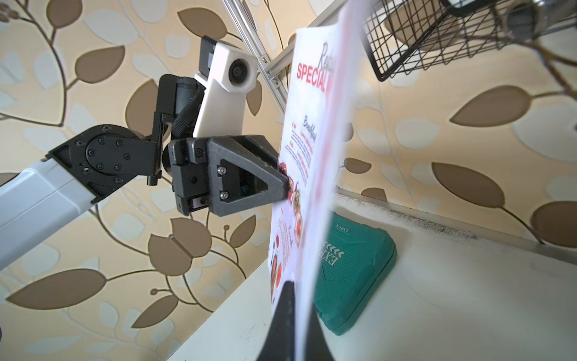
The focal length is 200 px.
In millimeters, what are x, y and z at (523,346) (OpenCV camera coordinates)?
(273, 189, 240)

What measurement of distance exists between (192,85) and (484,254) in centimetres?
49.0

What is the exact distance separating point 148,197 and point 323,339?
1.940 ft

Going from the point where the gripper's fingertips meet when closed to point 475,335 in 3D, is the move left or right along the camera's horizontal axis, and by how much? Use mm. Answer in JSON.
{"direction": "right", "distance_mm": 241}

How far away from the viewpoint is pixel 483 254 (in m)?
0.33

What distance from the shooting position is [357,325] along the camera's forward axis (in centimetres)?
34.9

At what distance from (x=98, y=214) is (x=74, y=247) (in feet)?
0.26

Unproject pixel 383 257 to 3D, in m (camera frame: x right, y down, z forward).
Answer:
(0.166, 0.139, 0.374)

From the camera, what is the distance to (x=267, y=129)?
25.02 inches

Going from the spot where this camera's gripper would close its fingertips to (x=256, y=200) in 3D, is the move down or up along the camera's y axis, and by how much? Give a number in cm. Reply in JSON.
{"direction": "up", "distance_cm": 3.2}

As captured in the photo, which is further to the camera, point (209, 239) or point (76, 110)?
point (209, 239)

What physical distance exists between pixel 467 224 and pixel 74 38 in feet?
2.84

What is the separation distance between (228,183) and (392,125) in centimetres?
35.0

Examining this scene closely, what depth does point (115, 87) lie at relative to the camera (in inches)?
18.34

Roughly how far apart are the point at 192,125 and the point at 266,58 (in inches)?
18.02

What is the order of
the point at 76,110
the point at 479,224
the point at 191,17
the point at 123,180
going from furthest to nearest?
the point at 191,17, the point at 76,110, the point at 479,224, the point at 123,180

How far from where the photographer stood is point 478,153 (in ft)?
1.02

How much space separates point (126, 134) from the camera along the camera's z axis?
8.85 inches

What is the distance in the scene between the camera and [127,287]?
517 millimetres

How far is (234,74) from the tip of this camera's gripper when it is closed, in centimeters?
17.3

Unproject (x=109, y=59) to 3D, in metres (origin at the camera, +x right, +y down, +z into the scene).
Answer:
(-0.414, -0.246, 0.453)

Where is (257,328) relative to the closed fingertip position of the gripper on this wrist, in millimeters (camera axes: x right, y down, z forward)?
(-80, 265, 353)

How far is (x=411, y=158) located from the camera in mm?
410

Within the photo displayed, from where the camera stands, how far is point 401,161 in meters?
0.44

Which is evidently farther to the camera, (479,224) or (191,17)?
(191,17)

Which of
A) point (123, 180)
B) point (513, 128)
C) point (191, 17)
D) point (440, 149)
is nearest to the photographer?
point (123, 180)

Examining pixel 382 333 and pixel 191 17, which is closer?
pixel 382 333
